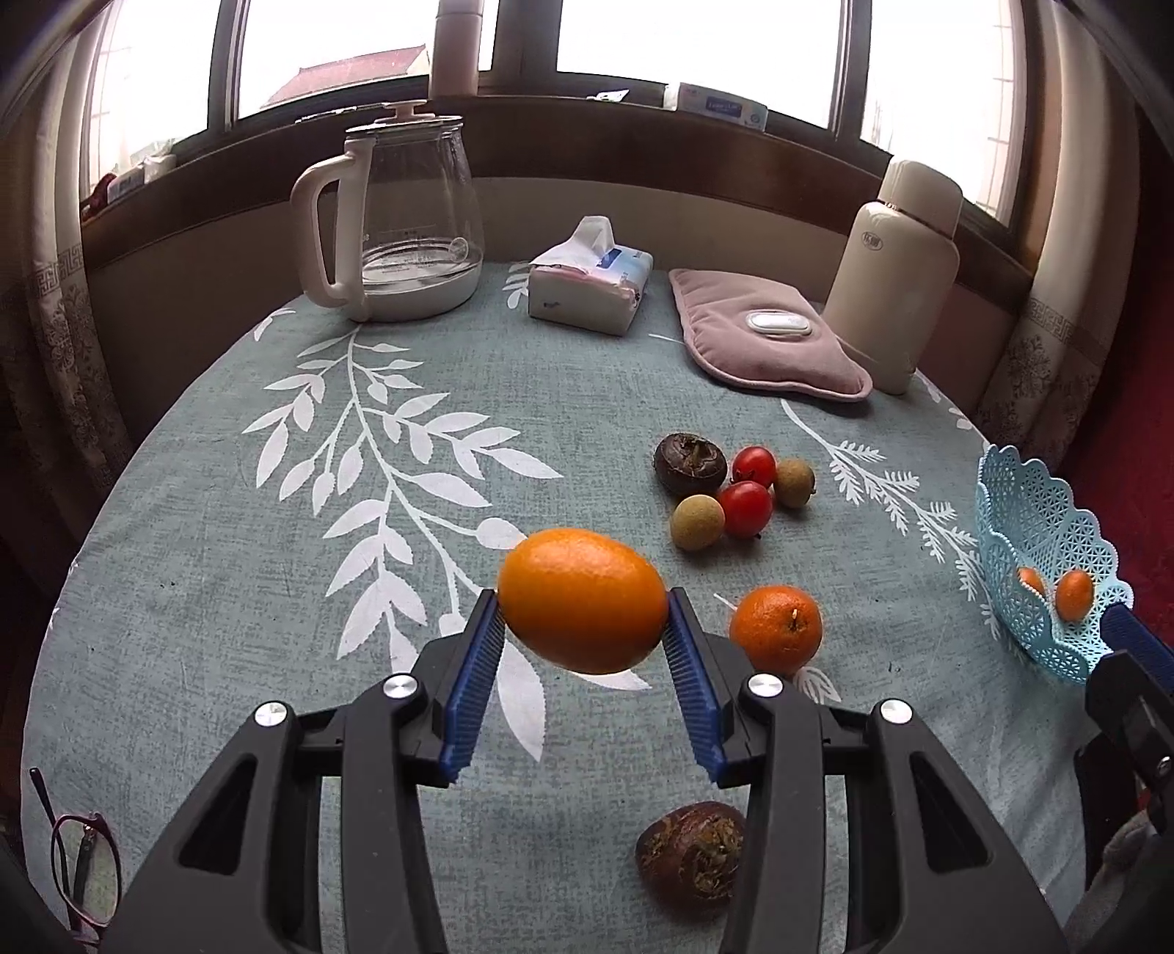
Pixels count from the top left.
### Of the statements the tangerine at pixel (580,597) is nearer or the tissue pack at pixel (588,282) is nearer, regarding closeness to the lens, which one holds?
the tangerine is nearer

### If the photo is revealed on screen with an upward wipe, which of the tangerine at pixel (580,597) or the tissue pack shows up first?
the tangerine

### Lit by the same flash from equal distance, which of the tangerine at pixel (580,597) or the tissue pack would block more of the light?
the tissue pack

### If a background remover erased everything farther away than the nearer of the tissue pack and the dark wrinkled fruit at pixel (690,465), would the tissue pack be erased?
yes

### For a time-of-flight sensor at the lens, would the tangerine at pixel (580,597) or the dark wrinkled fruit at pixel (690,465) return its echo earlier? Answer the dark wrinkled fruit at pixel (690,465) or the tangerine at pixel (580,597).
the tangerine

